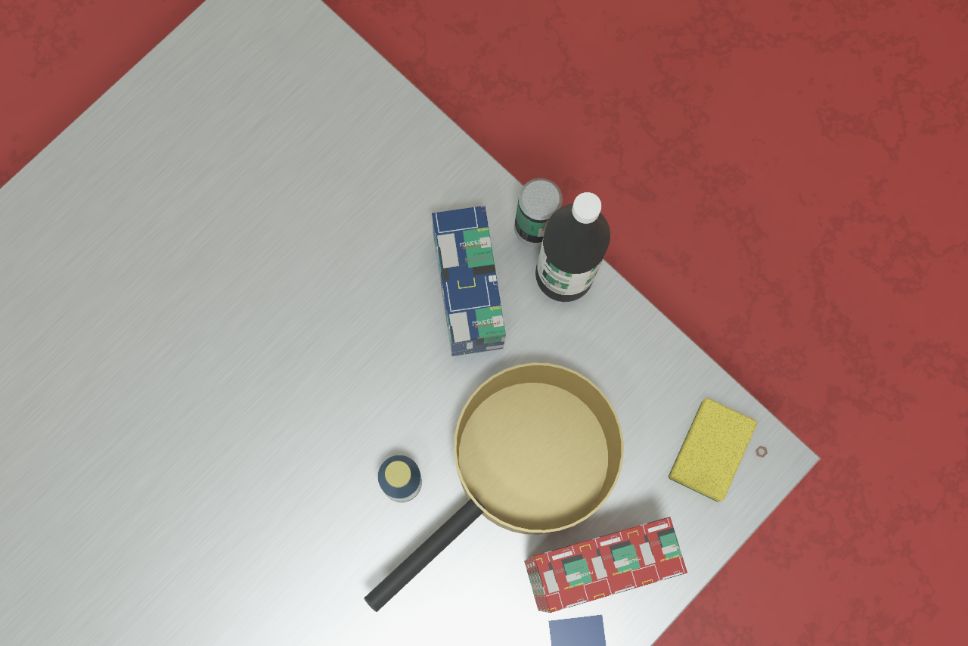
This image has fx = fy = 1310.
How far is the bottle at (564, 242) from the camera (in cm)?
151.8
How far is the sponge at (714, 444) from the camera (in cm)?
164.9
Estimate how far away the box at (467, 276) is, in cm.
160.8
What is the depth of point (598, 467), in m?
1.65
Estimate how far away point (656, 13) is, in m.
2.60
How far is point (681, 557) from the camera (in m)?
1.42
